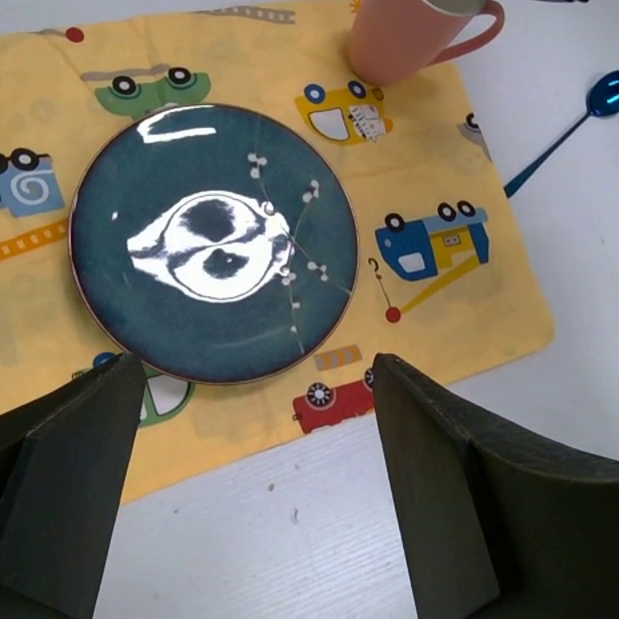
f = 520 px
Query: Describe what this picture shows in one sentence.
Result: Seen from above between two dark gripper fingers, a shiny dark teal plate and a pink mug sit on a yellow placemat printed with cartoon vehicles, with a blue metallic spoon to the right on a white surface.
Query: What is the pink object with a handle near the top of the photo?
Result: It is a pink mug.
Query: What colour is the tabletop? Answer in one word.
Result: White
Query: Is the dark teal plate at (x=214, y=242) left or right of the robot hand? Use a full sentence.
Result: The dark teal plate at (x=214, y=242) is positioned to the gripper's left.
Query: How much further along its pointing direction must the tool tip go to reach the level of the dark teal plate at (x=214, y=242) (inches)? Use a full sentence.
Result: Looking down the gripper's axis, the fingertips are behind the dark teal plate at (x=214, y=242) by 8.3 in.
